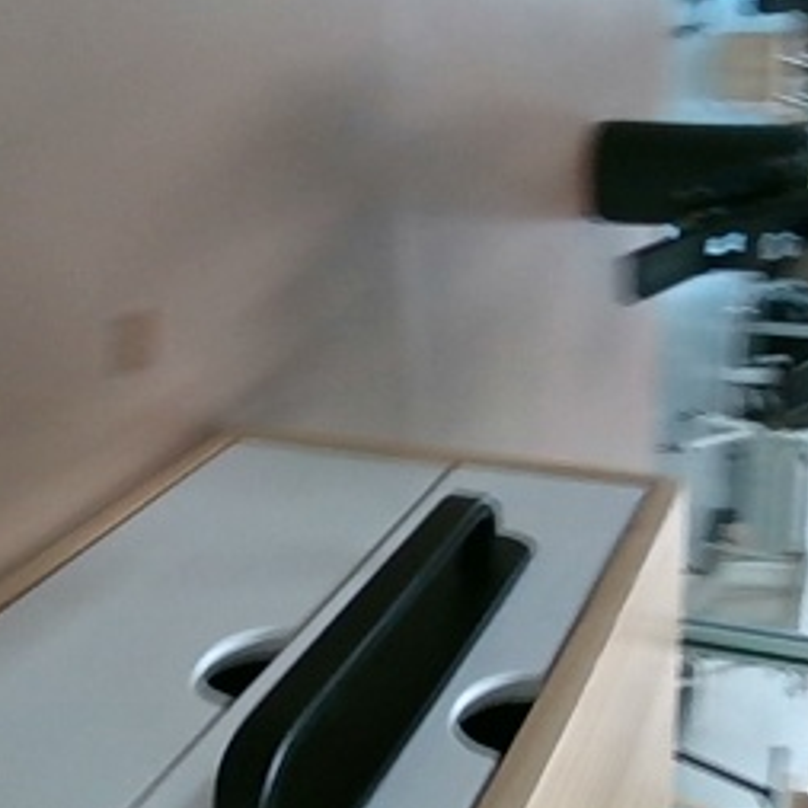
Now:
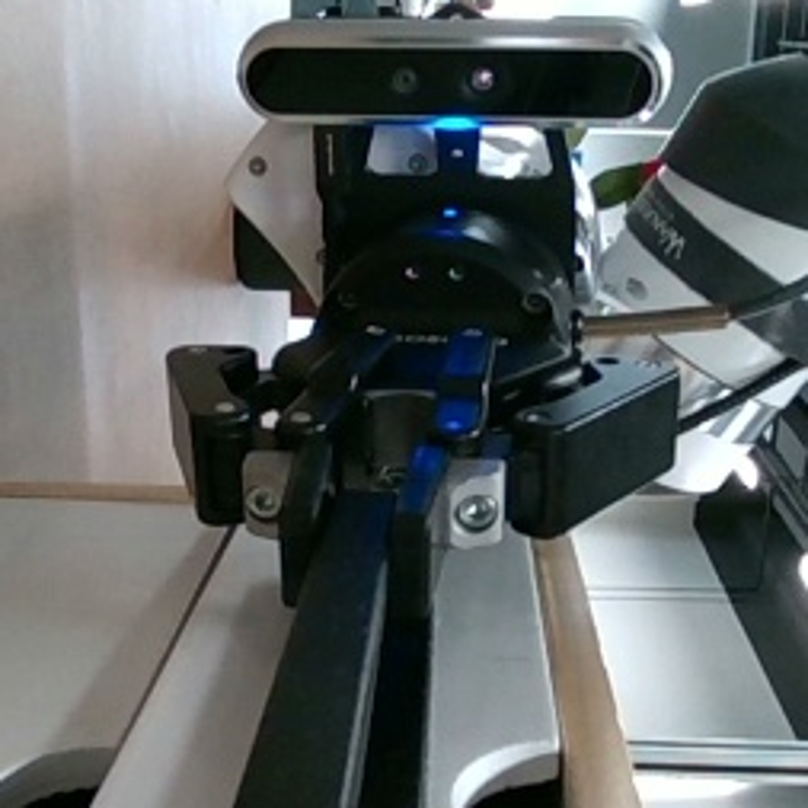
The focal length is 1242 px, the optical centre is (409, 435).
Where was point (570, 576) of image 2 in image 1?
[646, 556]
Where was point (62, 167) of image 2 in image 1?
[394, 166]
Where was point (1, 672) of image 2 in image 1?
[252, 582]
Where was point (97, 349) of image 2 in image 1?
[425, 304]
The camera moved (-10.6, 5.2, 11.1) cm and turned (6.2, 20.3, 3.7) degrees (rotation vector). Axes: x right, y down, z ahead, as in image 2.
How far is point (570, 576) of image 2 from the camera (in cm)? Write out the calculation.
In image 1: (646, 556)
Lens distortion: small
With the camera's turn undone = (646, 556) rotated by (-6.2, -20.3, -3.7) degrees = (213, 693)
Disparity in x = 213 - 570 = -357 px
Pixels from centre = 213 - 409 = -196 px
Depth = (focal length × move right - pixels from centre × move ahead) / disparity = (1242 × (-10.6) - (-196) × 11.1) / (-357) = (-13165.2 - (-2175.6)) / (-357) = -10989.6 / (-357) = 30.8 cm
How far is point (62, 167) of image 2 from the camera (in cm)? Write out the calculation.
In image 1: (394, 166)
Lens distortion: small
With the camera's turn undone = (394, 166) rotated by (-6.2, -20.3, -3.7) degrees = (-78, 307)
Disparity in x = -78 - 62 = -140 px
Pixels from centre = -78 - 409 = -487 px
Depth = (focal length × move right - pixels from centre × move ahead) / disparity = (1242 × (-10.6) - (-487) × 11.1) / (-140) = (-13165.2 - (-5405.7)) / (-140) = -7759.5 / (-140) = 55.4 cm
